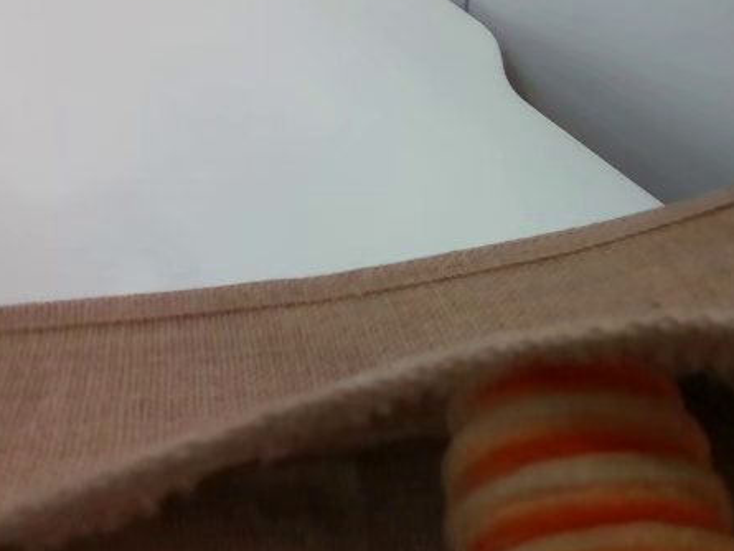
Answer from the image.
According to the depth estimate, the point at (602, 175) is 16 inches from the camera.
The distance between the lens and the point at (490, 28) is 20 inches.
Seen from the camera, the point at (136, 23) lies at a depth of 19 inches.
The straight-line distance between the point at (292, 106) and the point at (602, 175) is 5 inches.
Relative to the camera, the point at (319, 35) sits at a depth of 19 inches.
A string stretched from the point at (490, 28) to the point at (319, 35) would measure 3 inches.
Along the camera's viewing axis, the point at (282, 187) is 15 inches out.
